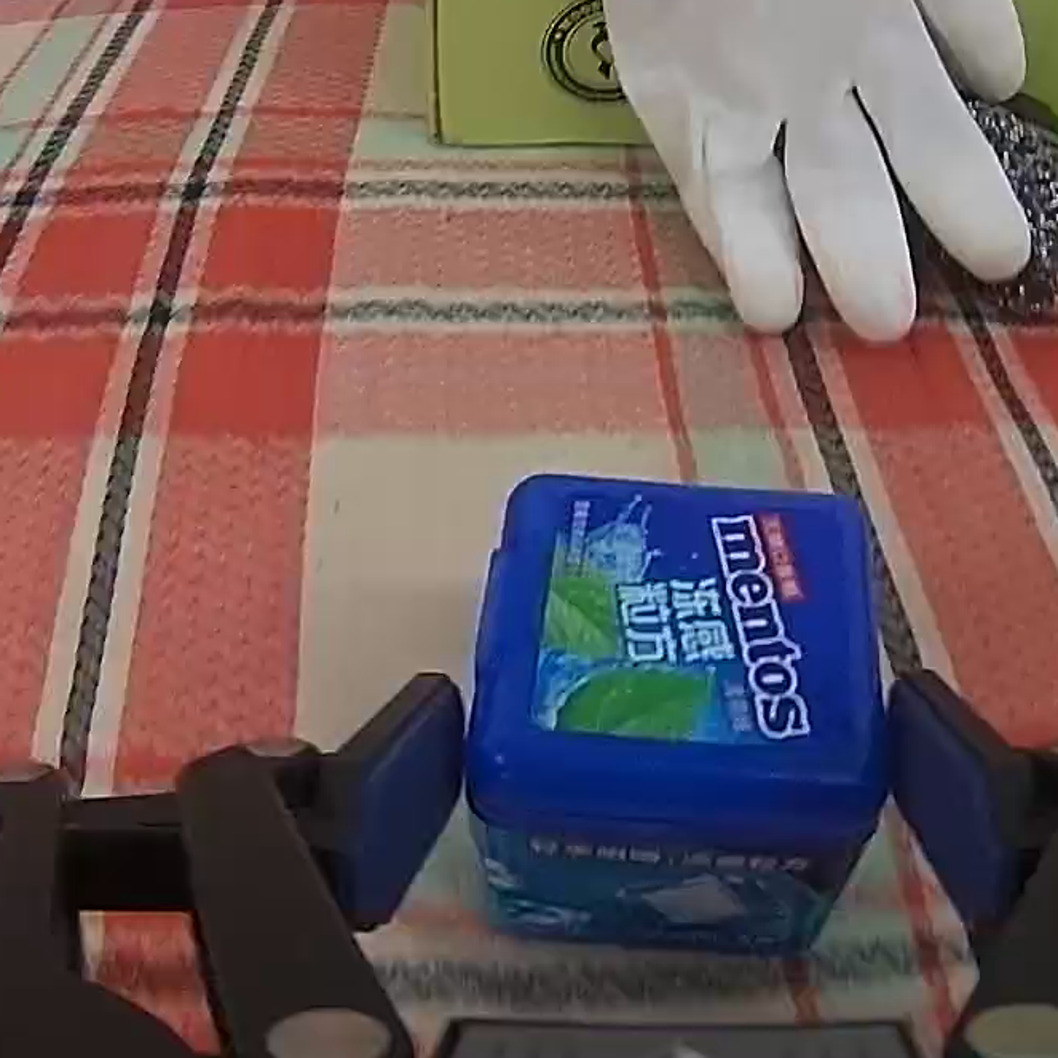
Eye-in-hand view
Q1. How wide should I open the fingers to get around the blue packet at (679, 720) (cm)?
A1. 4.7 cm.

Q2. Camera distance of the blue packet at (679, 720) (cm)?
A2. 13.1 cm.

